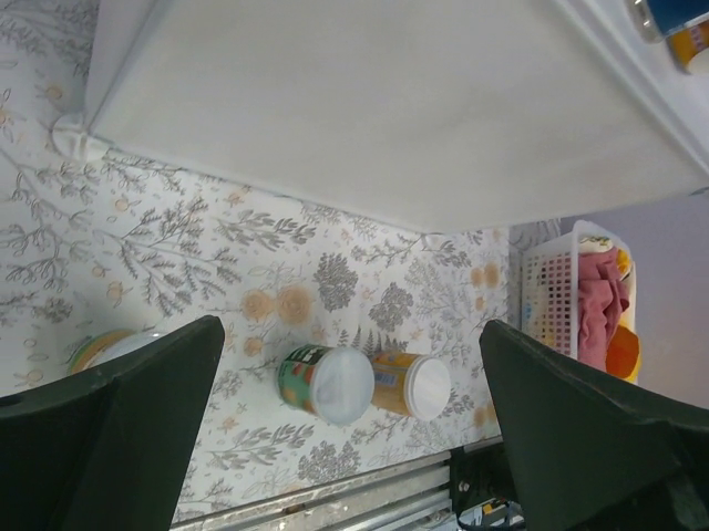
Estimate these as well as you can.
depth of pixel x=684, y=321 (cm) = 73.2
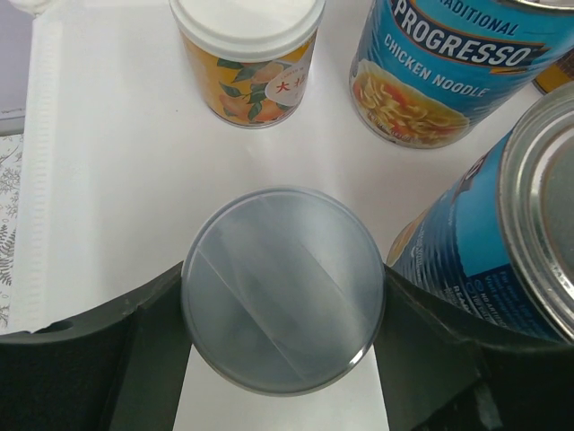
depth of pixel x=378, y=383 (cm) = 17.1
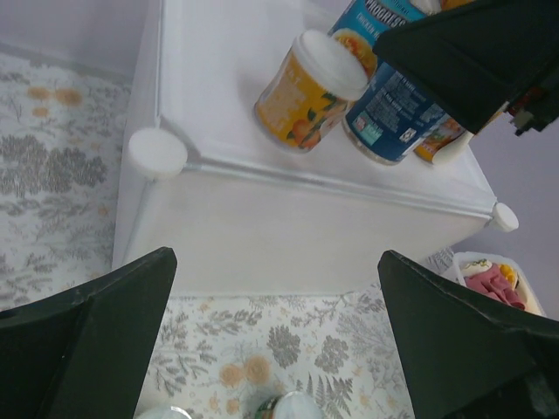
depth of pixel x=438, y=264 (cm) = 81.5
